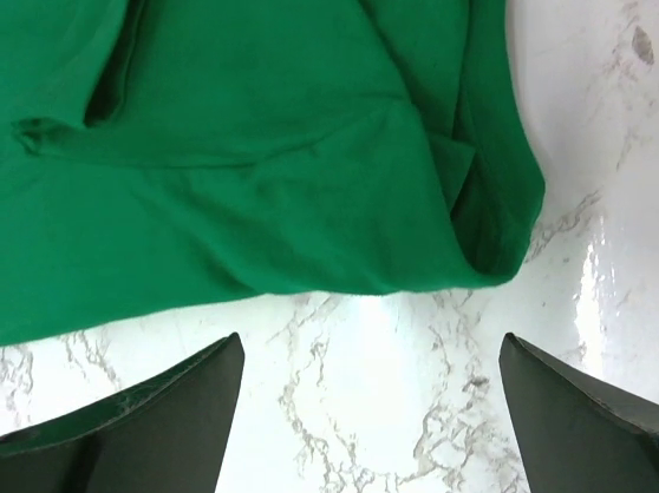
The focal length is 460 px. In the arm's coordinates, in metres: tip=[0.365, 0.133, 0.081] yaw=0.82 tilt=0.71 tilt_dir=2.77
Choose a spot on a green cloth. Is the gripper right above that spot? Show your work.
Green cloth: at (203, 150)
Spot straight below the gripper: (416, 297)
Error right in the image: about -0.095 m
Error up in the image: about 0.068 m
Image right, in the arm's axes = (cos(yaw), sin(yaw)) = (cos(0.82), sin(0.82)) = (0.682, 0.731)
Image up, in the arm's axes = (-sin(yaw), cos(yaw)) = (-0.731, 0.682)
Move = error right * image right + error up * image up = -0.095 * (0.682, 0.731) + 0.068 * (-0.731, 0.682) = (-0.114, -0.023) m
Goal = tip + move = (0.365, 0.133) + (-0.114, -0.023) = (0.251, 0.110) m
Distance to move = sqrt((-0.114)^2 + (-0.023)^2) = 0.116 m
Lined up (within 0.02 m)? 0.116 >= 0.02, so no
